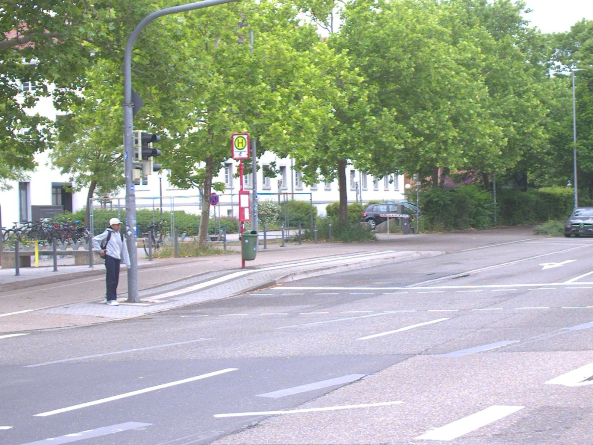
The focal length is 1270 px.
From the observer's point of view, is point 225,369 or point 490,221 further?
point 490,221

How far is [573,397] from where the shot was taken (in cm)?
1023

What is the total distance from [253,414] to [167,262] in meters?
24.6

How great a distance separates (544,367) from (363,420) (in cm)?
328

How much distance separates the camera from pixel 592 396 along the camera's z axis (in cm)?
1026

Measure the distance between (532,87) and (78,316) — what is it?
4685 cm

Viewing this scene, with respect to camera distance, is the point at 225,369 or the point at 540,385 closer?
the point at 540,385

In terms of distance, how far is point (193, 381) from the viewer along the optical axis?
12123 mm

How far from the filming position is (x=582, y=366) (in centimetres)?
1217

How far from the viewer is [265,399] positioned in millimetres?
10804

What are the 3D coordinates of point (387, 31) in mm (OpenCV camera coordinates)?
(3959, -8251, 55118)

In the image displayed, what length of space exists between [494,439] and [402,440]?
25.0 inches

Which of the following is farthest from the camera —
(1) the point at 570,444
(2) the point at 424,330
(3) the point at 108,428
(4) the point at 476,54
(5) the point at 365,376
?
(4) the point at 476,54

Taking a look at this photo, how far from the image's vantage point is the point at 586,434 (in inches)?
337

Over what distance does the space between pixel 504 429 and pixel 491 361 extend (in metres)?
4.03

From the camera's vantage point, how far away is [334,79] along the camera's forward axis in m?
47.3

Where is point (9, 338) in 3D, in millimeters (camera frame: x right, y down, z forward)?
(-4154, 1668, 18406)

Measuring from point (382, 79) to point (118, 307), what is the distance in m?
27.3

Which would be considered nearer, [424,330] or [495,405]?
[495,405]

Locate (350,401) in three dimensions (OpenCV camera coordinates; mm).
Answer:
(446, 1464, 10443)

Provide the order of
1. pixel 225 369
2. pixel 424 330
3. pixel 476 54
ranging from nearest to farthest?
pixel 225 369 → pixel 424 330 → pixel 476 54

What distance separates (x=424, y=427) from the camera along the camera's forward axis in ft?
30.0

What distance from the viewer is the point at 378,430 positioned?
9.02m
